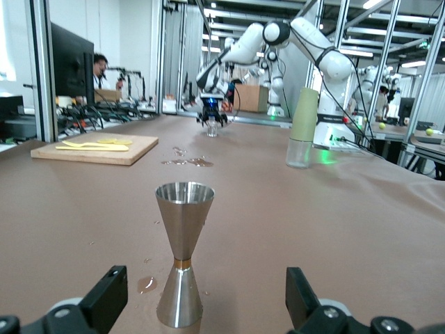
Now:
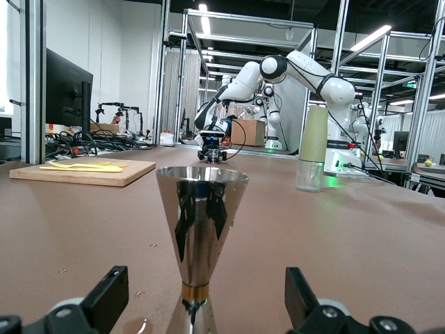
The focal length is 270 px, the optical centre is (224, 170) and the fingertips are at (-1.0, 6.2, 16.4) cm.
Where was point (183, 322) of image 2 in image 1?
[175, 281]
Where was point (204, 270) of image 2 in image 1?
[188, 250]
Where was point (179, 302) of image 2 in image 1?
[172, 268]
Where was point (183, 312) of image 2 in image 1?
[175, 275]
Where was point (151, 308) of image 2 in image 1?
[156, 270]
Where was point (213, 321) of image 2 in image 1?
[194, 281]
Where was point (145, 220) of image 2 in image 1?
[150, 199]
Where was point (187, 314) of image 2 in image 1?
[178, 275]
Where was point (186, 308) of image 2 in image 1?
[177, 272]
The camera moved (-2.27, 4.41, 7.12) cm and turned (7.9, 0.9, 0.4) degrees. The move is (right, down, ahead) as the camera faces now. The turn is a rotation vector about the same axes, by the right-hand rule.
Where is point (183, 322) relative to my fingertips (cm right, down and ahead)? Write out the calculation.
In image 1: (175, 281)
Lens distortion: small
Without the rotation = (175, 281) rotated by (-7.9, -0.9, -0.4) degrees = (168, 328)
Shift in x = 168 − 183 = -15 px
Pixels from centre = 168 − 224 = -56 px
Depth = (focal length × move right − pixels from centre × move ahead) ÷ shift = (270 × (-2.27) − (-56) × 7.12) ÷ (-15) = (-612.9 − (-398.72)) ÷ (-15) = -214.18 ÷ (-15) = 14.3 cm
Right of the camera = (x − centre x) × depth ÷ focal length = (183 − 224) × 14.3 ÷ 270 = -2.2 cm
Down from the camera = (y − centre y) × depth ÷ focal length = (322 − 170) × 14.3 ÷ 270 = 8.1 cm
Offset = (right, down, depth) − fingertips = (-2.2, 8.1, 14.3) − (-1.0, 6.2, 16.4) = (-1.2, 1.9, -2.1) cm
If I closed now, would that point be between the fingertips? maybe
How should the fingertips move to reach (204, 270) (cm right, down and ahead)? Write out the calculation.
In image 1: (188, 250)
Lens distortion: small
Without the rotation = (188, 250) rotated by (-7.9, -0.9, -0.4) degrees = (182, 293)
Shift in y = 293 − 270 = 23 px
Pixels from centre = 293 − 170 = 123 px
Depth = (focal length × move down − pixels from centre × move ahead) ÷ shift = (270 × 4.41 − 123 × 7.12) ÷ 23 = (1190.7 − 875.76) ÷ 23 = 314.94 ÷ 23 = 13.7 cm
Right of the camera = (x − centre x) × depth ÷ focal length = (204 − 224) × 13.7 ÷ 270 = -1.0 cm
Down from the camera = (y − centre y) × depth ÷ focal length = (270 − 170) × 13.7 ÷ 270 = 5.1 cm
Offset = (right, down, depth) − fingertips = (-1.0, 5.1, 13.7) − (-1.0, 6.2, 16.4) = (0.0, -1.1, -2.7) cm
If I closed now, would that point be between the fingertips? maybe
